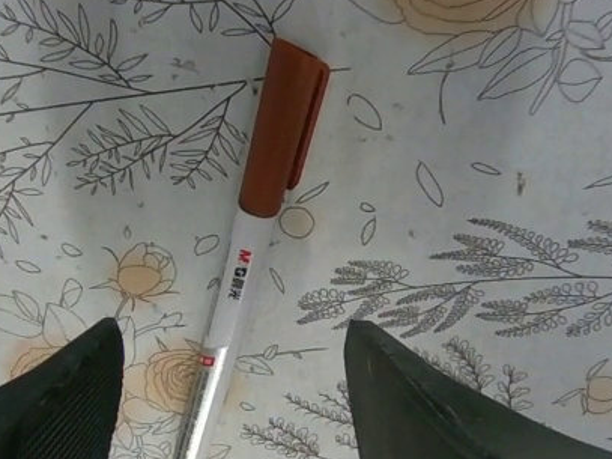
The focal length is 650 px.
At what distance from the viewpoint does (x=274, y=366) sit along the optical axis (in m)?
0.193

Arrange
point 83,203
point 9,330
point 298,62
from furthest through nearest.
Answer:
point 9,330 > point 83,203 > point 298,62

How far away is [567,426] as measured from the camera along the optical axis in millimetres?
196

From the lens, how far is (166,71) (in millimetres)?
157

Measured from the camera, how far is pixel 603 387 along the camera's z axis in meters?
0.190

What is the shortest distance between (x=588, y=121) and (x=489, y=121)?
22mm

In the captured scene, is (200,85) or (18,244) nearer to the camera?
(200,85)

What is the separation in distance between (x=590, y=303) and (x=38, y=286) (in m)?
0.154

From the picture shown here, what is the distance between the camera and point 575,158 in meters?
0.161

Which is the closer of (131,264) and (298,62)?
(298,62)

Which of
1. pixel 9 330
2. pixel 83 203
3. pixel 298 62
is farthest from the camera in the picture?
pixel 9 330

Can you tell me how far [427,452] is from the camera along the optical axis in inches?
3.39

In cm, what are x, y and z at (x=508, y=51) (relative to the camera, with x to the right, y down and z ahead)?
(4.5, -4.0, 15.2)

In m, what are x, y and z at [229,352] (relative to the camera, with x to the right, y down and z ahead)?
(-0.022, 0.035, 0.182)

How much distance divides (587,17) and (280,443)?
0.476 ft

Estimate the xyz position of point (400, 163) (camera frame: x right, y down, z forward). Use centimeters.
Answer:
(2.3, -1.6, 16.4)

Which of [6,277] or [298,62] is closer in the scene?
[298,62]

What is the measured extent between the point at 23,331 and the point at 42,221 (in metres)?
0.040

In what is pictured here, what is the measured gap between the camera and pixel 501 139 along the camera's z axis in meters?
0.160

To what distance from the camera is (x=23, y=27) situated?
154mm

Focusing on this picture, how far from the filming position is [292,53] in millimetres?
148

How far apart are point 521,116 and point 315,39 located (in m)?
0.051

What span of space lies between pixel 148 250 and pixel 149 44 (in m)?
0.056
